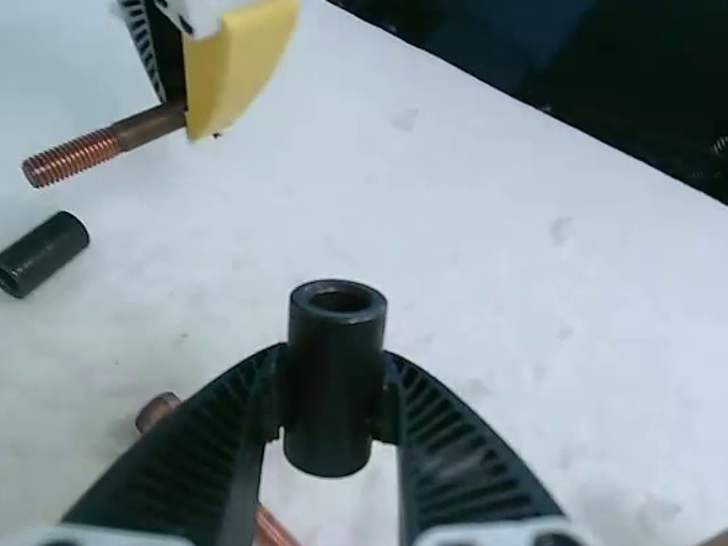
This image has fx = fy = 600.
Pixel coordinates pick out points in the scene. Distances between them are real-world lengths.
Prompt: How much is the distance from point 158,302 to point 650,488? Roughly is fine.
Response: 21 centimetres.

Prompt: Of point 71,212 and point 455,478, which lies nearer to the camera?
Response: Point 455,478.

Prompt: If I'm looking through this camera, how far away is point 435,348? Roughly is fine.
Response: 27 centimetres.

Prompt: In this picture, how far from the camera is point 558,476? Roughly is fine.
Response: 24 centimetres.

Prompt: Can you tell me which is farther away, point 593,321 or point 650,488?
Response: Point 593,321.

Prompt: Find the depth of point 158,302. Roughly is fine.
Response: 24 centimetres.

